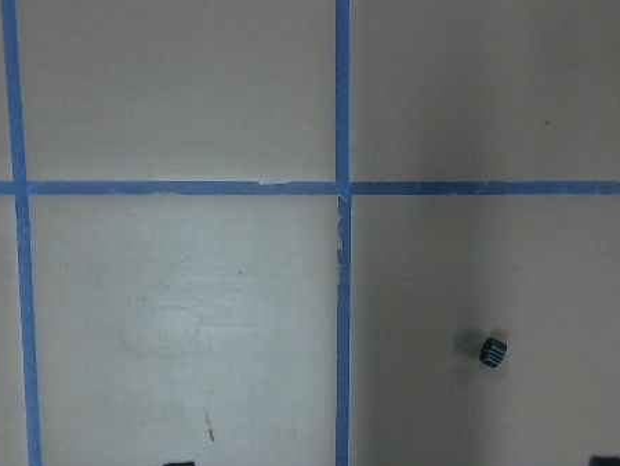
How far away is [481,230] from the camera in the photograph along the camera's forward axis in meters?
0.480

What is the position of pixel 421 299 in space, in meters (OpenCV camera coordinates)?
(0.086, 0.051, 0.488)

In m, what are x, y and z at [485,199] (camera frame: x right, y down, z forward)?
(0.132, -0.025, 0.477)

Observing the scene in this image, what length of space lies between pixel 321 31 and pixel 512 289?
0.791 ft

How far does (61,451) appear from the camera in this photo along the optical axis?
51.1cm

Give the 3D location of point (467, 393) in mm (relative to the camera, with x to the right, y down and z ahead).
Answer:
(124, 126, 496)

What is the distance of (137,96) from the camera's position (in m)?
0.477

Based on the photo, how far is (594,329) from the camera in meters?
0.487

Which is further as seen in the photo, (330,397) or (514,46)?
(330,397)

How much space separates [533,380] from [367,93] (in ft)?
0.842

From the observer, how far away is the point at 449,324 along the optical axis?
49.0 centimetres

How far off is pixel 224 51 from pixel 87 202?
0.496 feet

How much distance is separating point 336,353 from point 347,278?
6.0 cm

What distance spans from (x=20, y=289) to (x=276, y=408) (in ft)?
0.709

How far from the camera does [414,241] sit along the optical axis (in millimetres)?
483

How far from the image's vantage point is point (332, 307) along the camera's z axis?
0.491 m

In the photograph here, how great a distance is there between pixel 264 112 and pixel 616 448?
0.382m

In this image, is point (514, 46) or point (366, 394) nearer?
point (514, 46)

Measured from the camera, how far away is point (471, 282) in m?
0.485

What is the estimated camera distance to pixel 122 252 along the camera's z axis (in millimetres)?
491
